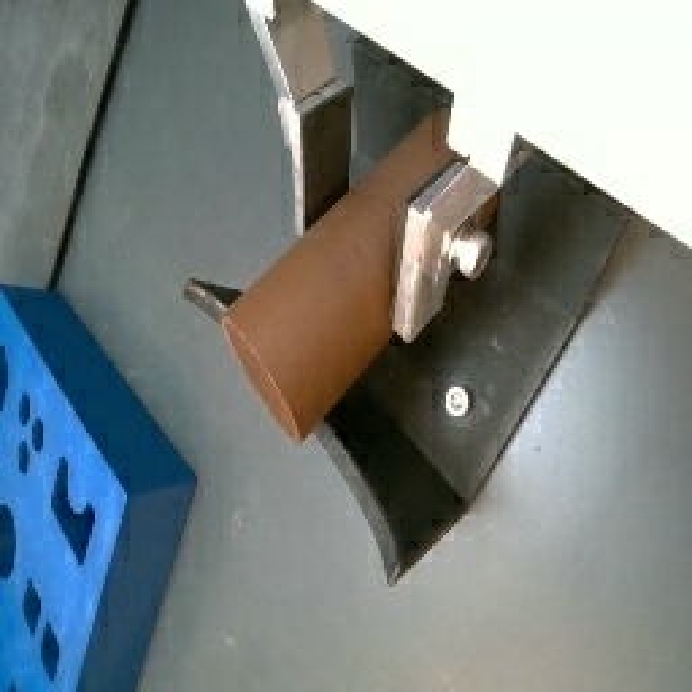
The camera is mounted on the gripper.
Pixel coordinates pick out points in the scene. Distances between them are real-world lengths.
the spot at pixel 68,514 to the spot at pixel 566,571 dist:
30.0 centimeters
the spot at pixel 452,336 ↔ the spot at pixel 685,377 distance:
8.1 centimeters
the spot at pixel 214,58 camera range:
28.5 centimeters
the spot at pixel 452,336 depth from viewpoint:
18.4 centimeters
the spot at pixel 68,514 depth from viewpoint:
28.7 centimeters
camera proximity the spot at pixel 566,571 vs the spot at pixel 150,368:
the spot at pixel 566,571
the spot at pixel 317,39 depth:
13.2 centimeters
